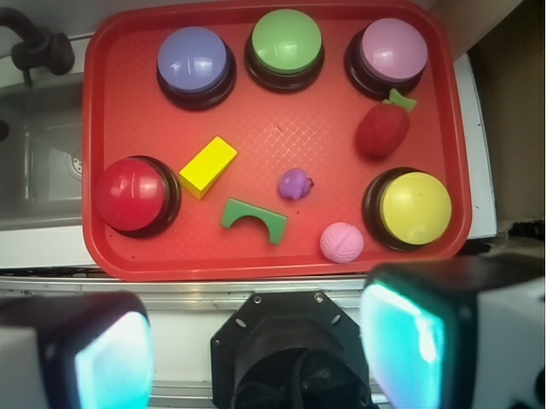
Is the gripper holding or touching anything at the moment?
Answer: No, nothing
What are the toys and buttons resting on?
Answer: A red plastic tray
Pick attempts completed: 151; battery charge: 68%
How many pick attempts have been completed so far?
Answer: So far, 151 pick attempts have been completed.
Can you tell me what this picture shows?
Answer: A red tray holds five colourful dome buttons, a yellow block, a green arch, a toy strawberry and a couple of small round objects, with a robot gripper at the bottom edge and a small sink to the left.
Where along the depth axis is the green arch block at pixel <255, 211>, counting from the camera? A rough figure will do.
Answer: It's about 27 cm away.
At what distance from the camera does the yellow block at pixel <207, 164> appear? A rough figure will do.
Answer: Estimated at 29 cm.
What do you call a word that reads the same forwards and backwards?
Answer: It is called a palindrome.
